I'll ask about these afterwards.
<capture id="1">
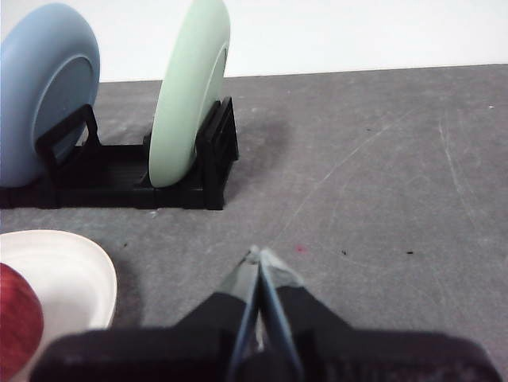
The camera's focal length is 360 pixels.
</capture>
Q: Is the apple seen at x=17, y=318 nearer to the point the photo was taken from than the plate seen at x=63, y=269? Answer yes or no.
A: yes
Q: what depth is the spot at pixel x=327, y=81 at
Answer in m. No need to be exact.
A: Somewhere near 0.68 metres.
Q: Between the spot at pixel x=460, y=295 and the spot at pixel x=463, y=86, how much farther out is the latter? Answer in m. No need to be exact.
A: Around 0.34 metres deeper.
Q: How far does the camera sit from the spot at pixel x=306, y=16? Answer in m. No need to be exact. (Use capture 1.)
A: Approximately 0.69 metres.
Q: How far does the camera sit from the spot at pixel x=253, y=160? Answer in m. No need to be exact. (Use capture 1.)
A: Estimated at 0.45 metres.
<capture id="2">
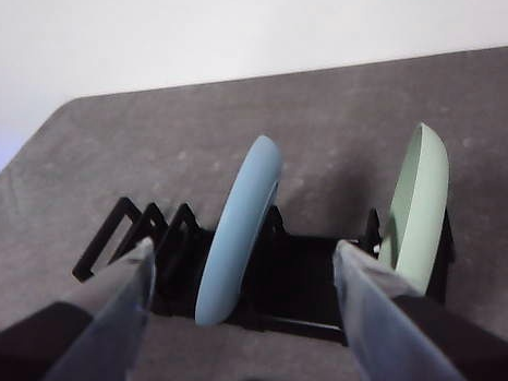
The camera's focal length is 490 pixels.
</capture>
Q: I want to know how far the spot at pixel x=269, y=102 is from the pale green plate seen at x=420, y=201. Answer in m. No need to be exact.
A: approx 0.51 metres
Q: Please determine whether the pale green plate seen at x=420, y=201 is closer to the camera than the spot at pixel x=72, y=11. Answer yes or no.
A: yes
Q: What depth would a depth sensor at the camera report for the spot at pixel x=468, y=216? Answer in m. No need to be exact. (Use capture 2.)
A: It's roughly 0.53 metres from the lens.
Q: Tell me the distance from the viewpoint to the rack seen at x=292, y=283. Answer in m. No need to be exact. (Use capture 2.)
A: That's 0.55 metres.
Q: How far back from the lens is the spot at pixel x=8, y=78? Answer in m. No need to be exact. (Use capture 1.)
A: Estimated at 0.29 metres.
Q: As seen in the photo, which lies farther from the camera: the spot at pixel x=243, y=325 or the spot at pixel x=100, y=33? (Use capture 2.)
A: The farther one is the spot at pixel x=100, y=33.
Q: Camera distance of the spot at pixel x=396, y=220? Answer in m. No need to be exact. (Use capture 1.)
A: Close to 0.33 metres.
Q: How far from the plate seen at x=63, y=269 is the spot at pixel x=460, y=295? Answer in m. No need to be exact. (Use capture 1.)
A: My estimate is 0.31 metres.
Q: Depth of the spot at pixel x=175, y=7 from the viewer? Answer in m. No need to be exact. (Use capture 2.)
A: Maybe 0.83 metres.
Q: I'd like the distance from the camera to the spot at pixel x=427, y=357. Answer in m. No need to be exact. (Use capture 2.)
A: About 0.09 metres.
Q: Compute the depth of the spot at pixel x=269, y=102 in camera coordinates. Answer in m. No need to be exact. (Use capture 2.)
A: 0.81 metres.
